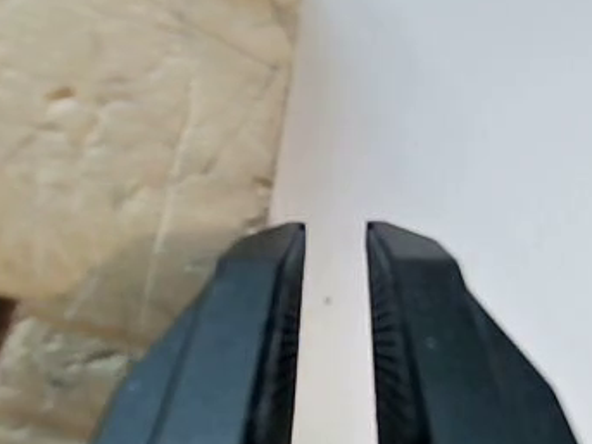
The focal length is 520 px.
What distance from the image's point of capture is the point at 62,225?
0.08 m

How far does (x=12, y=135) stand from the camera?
7.9 cm

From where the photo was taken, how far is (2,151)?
7.8 cm

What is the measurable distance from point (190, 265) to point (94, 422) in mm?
26

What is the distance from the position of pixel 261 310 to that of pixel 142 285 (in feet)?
0.08

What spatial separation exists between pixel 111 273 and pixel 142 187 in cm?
1.5

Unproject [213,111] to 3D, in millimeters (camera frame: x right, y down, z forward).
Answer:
(-15, -20, 94)

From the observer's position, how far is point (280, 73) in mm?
100

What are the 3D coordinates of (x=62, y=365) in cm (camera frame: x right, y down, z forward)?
(-3.3, 2.0, 7.5)

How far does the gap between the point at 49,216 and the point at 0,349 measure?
0.063 ft

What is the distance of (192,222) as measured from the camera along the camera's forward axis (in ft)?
0.29

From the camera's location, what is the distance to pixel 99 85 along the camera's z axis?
0.281ft

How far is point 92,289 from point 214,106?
37mm

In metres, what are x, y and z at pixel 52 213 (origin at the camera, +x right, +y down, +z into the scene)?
(-0.036, -0.001, 0.079)

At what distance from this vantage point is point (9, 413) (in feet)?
0.24

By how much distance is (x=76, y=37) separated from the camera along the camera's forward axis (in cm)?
8.6

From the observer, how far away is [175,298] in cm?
8.4
